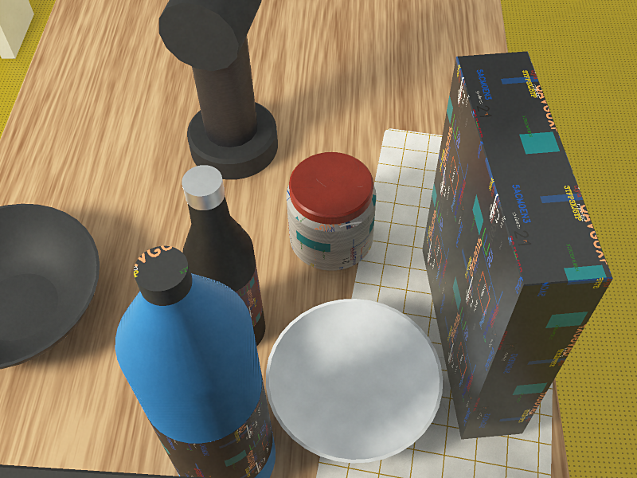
How far into the scene is the bowl at [353, 381], counting from the camera?
[1] 70 centimetres [2] 261 centimetres [3] 168 centimetres [4] 108 centimetres
=> 1
How far into the scene is the spot at pixel [347, 221], counting from the camera?
[1] 71 centimetres [2] 533 centimetres [3] 139 centimetres [4] 272 centimetres
=> 1
How far into the scene is the spot at pixel [21, 280], counting from the camera?
[1] 163 centimetres [2] 347 centimetres [3] 77 centimetres
=> 3
How far into the scene is the jar at [331, 210], counting from the camera?
[1] 70 centimetres [2] 115 centimetres [3] 43 centimetres [4] 26 centimetres
=> 1
How far into the scene is the bottle at [196, 370], counting from the camera?
[1] 90 centimetres [2] 44 centimetres
=> 2
